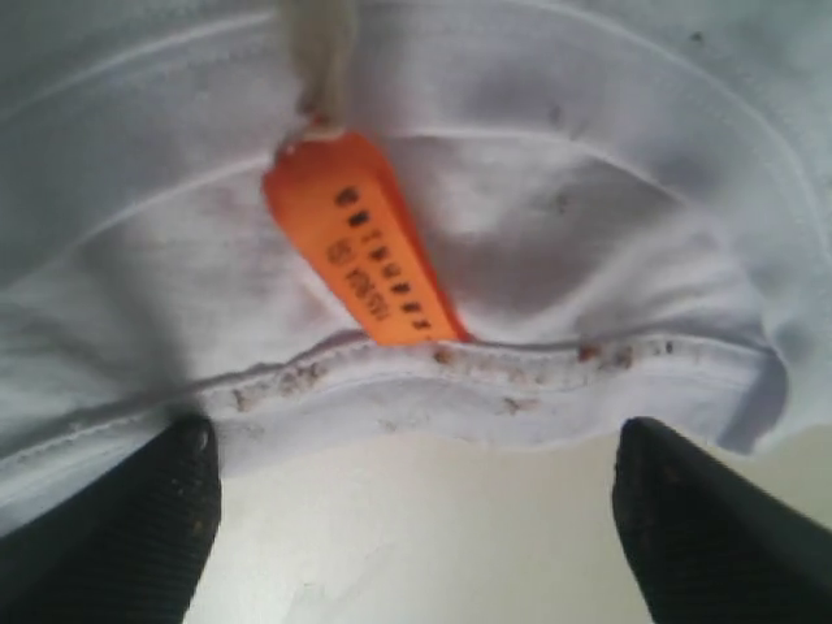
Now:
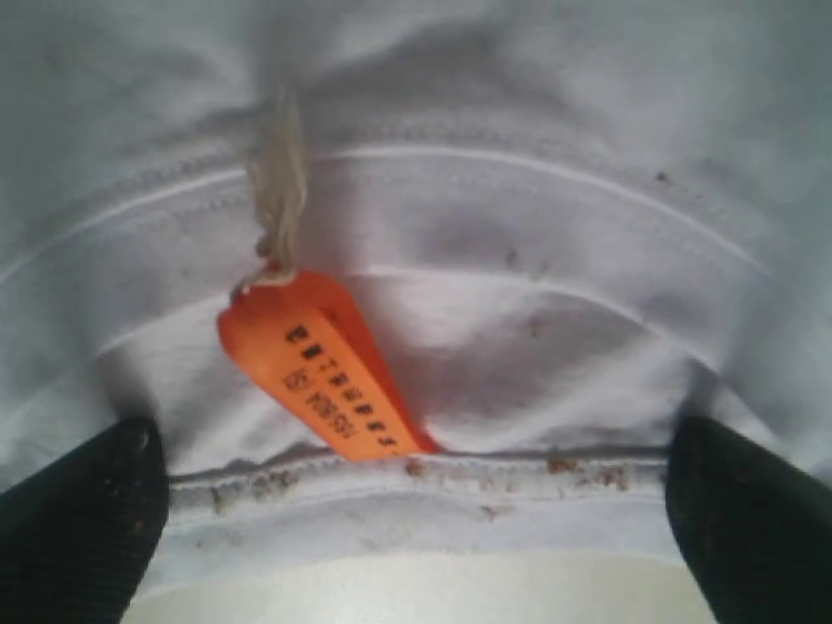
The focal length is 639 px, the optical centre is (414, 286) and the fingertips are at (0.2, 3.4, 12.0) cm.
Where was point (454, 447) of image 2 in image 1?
[485, 337]
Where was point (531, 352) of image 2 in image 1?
[558, 231]
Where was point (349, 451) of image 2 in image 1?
[381, 335]
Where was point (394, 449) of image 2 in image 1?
[427, 332]
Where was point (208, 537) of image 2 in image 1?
[227, 433]
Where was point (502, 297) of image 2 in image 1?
[530, 173]
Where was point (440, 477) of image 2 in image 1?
[468, 367]
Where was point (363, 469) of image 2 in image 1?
[391, 355]
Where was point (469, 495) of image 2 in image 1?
[495, 387]
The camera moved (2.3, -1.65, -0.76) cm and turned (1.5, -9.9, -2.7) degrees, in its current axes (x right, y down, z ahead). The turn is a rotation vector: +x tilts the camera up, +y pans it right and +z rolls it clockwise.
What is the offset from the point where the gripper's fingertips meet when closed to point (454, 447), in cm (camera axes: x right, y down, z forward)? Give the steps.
In image 1: (485, 337)
Lens distortion: small
Corrected for the turn = (485, 337) rotated by (-1.5, 9.9, 2.7) degrees = (597, 362)
Parallax in x = 597 - 454 = 143 px
Pixels from centre = 597 - 414 = 183 px
Depth = (focal length * move right - pixels from centre * move ahead) / parallax = (639 * 2.3 - 183 * (-0.76)) / 143 = (1469.7 - (-139.08)) / 143 = 1608.78 / 143 = 11.3 cm
Right of the camera = (x - centre x) * depth / focal length = (454 - 414) * 11.3 / 639 = 0.7 cm
Down from the camera = (y - centre y) * depth / focal length = (447 - 286) * 11.3 / 639 = 2.8 cm
Offset = (right, down, depth) - fingertips = (0.7, 2.8, 11.3) - (0.2, 3.4, 12.0) = (0.5, -0.6, -0.7) cm
Between the fingers? yes
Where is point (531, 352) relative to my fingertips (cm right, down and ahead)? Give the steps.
In image 1: (558, 231)
Lens distortion: small
Corrected for the turn = (558, 231) rotated by (-1.5, 9.9, 2.7) degrees = (682, 255)
Parallax in x = 682 - 531 = 151 px
Pixels from centre = 682 - 414 = 268 px
Depth = (focal length * move right - pixels from centre * move ahead) / parallax = (639 * 2.3 - 268 * (-0.76)) / 151 = (1469.7 - (-203.68)) / 151 = 1673.38 / 151 = 11.1 cm
Right of the camera = (x - centre x) * depth / focal length = (531 - 414) * 11.1 / 639 = 2.0 cm
Down from the camera = (y - centre y) * depth / focal length = (352 - 286) * 11.1 / 639 = 1.1 cm
Offset = (right, down, depth) - fingertips = (2.0, 1.1, 11.1) - (0.2, 3.4, 12.0) = (1.8, -2.3, -0.9) cm
Between the fingers? no
